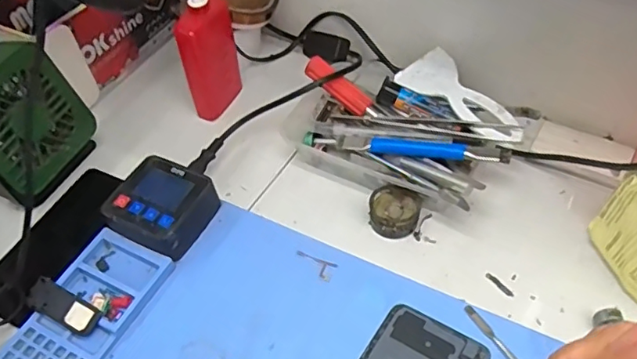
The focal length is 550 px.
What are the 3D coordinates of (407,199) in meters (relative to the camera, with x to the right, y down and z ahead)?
(0.071, 0.018, 0.444)

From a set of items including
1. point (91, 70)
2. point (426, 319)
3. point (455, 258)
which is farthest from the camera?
point (91, 70)

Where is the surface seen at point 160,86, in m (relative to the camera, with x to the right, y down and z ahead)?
(-0.158, -0.090, 0.554)

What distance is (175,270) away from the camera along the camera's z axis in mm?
412

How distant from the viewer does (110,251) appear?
0.43m

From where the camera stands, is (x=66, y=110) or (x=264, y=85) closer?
(x=66, y=110)

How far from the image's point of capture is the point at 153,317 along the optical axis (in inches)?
15.31

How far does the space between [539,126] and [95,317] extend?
40.4cm

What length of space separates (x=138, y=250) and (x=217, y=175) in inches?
3.72

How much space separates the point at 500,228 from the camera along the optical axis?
435mm

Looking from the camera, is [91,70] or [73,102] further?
[91,70]

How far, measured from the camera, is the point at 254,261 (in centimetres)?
41.4

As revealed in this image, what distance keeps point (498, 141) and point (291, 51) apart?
247mm

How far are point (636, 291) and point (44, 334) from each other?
1.384ft

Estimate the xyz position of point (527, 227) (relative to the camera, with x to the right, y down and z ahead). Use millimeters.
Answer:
(163, 39, 433)

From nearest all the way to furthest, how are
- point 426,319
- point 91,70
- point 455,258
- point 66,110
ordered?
point 426,319 → point 455,258 → point 66,110 → point 91,70

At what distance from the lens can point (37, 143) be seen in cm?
44.9

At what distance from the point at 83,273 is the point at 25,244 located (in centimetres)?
8.3

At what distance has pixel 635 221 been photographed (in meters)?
0.37

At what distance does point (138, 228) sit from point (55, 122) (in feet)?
0.44

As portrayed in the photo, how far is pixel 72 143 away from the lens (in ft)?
1.57

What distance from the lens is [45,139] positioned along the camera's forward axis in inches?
17.86
